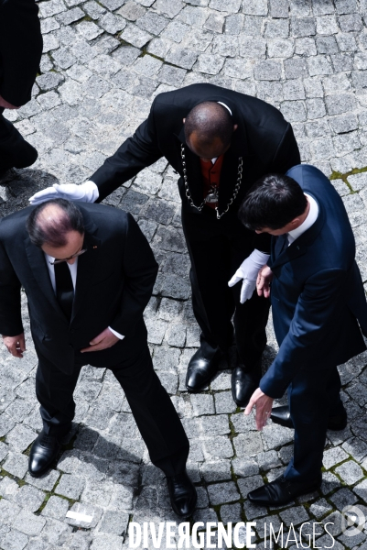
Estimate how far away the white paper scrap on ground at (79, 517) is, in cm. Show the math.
Edge pixels: (65, 515), (92, 519)
Actual span ~ 18.1 cm
Span in the image = sqrt((92 - 65)**2 + (519 - 515)**2) = 27 px
Focal length ~ 1660 px
Distance = focal length * actual span / span in the image = 1660 * 18.1 / 27 = 1112.8 cm
